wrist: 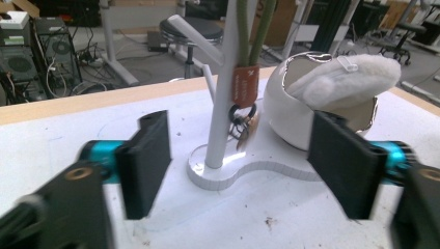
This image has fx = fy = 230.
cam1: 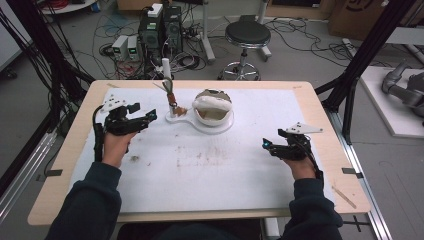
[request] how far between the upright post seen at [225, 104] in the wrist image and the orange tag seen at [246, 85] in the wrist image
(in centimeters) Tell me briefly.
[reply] It's about 2.8 cm.
